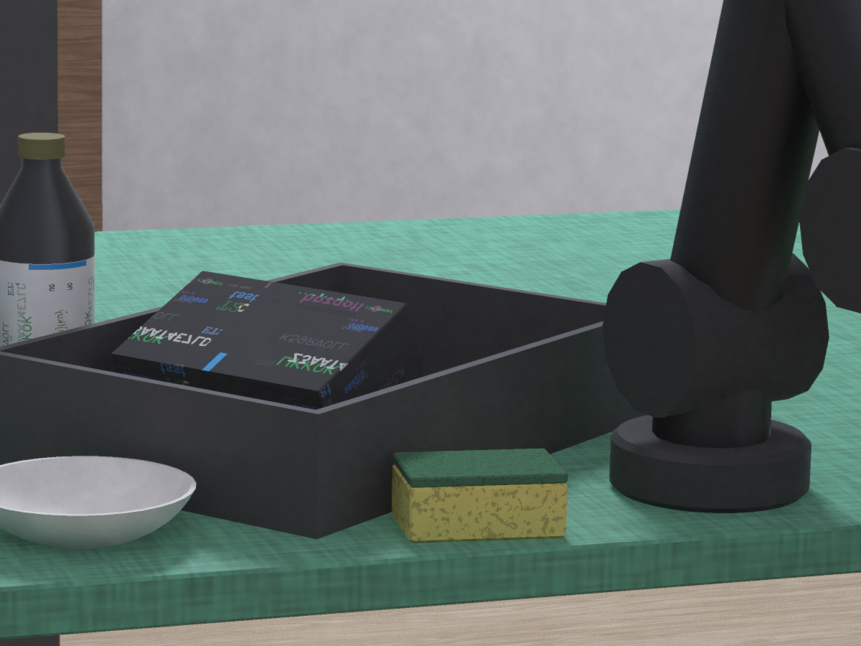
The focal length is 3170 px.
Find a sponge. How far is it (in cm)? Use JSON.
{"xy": [479, 495], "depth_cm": 184.1}
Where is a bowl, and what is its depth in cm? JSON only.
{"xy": [89, 494], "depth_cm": 188.9}
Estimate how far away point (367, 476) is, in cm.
188.0
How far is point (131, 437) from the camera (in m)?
1.914
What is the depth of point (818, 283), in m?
1.849
